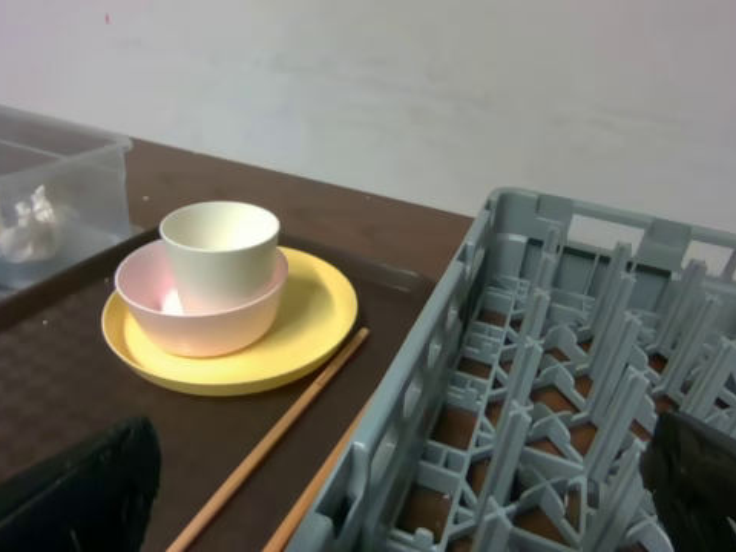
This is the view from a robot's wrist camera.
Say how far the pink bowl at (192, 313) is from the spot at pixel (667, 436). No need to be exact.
31 cm
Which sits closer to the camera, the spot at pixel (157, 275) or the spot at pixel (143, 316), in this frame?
the spot at pixel (143, 316)
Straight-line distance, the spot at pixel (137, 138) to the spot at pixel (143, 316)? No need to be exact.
55 cm
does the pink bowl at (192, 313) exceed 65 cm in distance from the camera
no
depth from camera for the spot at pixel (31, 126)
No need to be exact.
48 cm
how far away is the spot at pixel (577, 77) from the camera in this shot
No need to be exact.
51 cm
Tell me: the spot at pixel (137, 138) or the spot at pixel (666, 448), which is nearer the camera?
the spot at pixel (666, 448)
